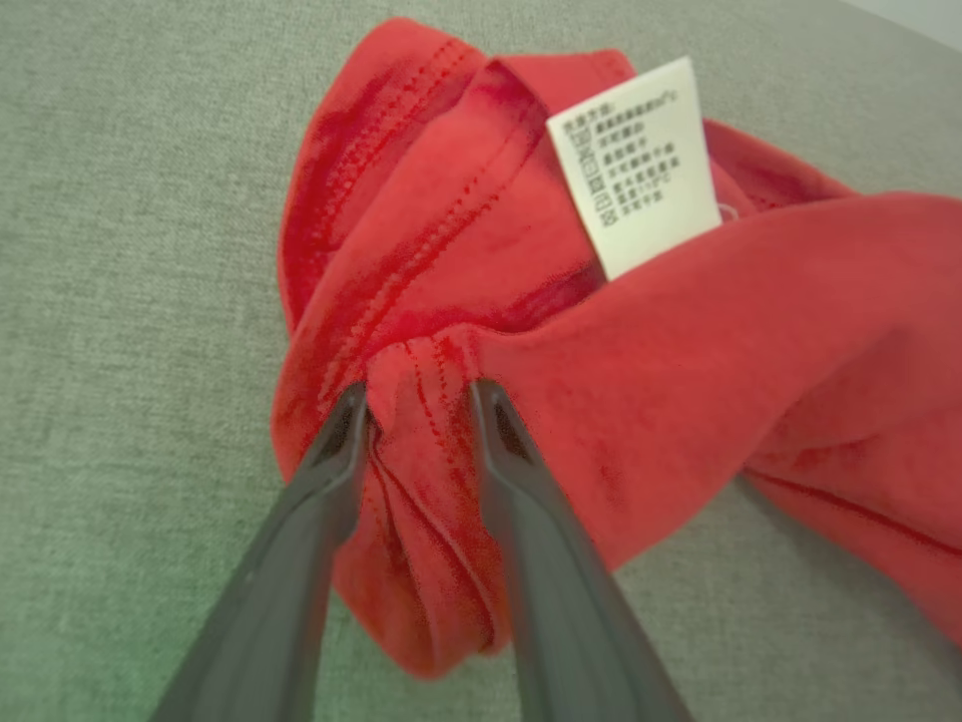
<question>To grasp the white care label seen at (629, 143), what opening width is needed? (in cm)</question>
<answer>3.0 cm.</answer>
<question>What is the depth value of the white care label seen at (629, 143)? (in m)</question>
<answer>0.097 m.</answer>
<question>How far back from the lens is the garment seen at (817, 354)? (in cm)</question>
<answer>9.5 cm.</answer>
